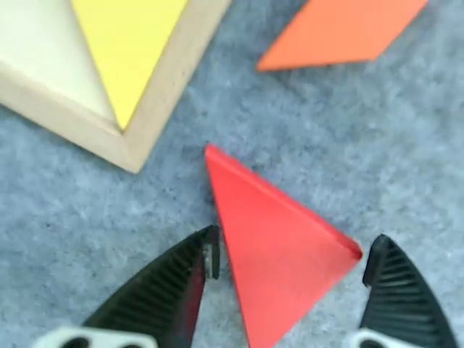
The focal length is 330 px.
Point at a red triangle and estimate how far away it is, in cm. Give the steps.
Pixel: (288, 257)
Endpoints: (227, 249), (328, 225)
Apparent size = √((328 - 227)² + (249 - 225)²) = 104 px
Actual size ≈ 3.6 cm
Distance from the camera = focal length · actual size / apparent size = 330 · 3.6 / 104 = 11.4 cm
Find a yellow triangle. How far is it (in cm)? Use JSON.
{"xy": [126, 32], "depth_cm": 9.2}
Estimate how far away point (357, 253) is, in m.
0.110
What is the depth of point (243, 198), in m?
0.108
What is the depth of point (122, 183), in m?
0.119
